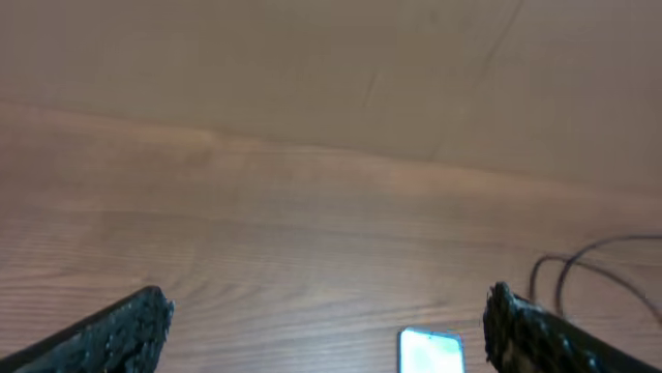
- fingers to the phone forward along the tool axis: 196 millimeters.
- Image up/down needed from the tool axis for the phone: Down.
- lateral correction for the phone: Right.
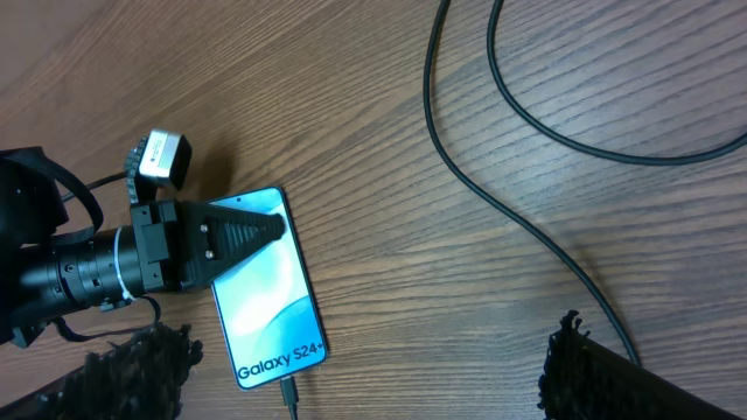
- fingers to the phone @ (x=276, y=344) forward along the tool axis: 167 millimeters.
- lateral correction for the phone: Left.
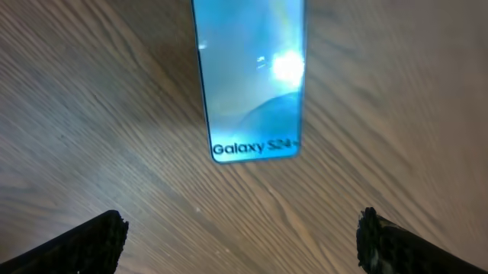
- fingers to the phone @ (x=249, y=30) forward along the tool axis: 111 millimeters.
